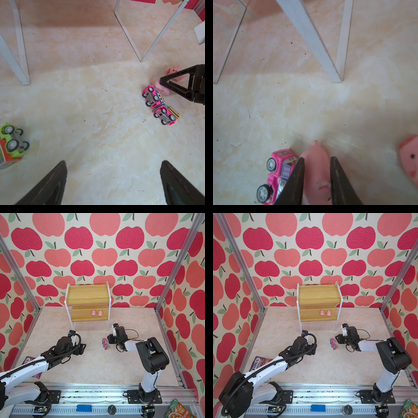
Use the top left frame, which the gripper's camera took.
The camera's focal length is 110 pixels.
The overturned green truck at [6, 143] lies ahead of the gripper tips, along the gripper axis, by 2.0 in.
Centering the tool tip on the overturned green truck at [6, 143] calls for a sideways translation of 5.8 in left.
